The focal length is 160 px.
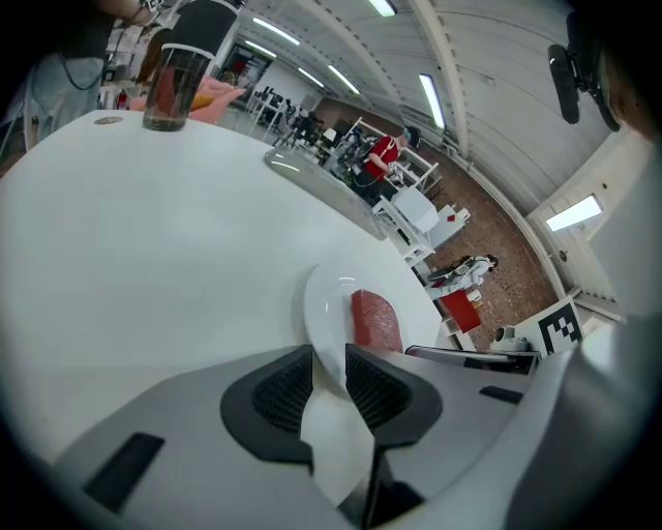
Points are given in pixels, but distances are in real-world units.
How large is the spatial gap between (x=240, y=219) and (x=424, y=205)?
142.7cm

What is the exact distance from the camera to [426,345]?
0.233m

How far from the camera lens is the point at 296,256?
0.549 feet

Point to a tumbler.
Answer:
(173, 78)

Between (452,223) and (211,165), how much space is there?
344.6cm

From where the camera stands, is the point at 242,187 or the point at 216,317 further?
the point at 242,187

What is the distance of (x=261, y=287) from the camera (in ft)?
0.392

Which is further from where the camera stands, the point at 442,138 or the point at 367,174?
the point at 442,138

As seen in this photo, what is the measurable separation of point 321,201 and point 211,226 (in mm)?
228

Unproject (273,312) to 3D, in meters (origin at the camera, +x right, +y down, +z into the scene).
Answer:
(-0.043, 0.035, 0.114)

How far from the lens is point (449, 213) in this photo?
2.493 m

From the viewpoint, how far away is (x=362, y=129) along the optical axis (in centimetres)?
376.4

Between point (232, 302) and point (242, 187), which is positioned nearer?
point (232, 302)

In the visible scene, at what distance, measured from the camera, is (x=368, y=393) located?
7.4 cm

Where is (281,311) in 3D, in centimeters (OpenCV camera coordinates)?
(-3.8, 3.6, 11.8)

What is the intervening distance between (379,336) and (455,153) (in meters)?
4.266

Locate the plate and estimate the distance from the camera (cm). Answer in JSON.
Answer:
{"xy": [325, 310], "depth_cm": 13.5}

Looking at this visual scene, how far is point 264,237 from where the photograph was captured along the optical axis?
0.153m

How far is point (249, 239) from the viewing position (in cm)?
14.0
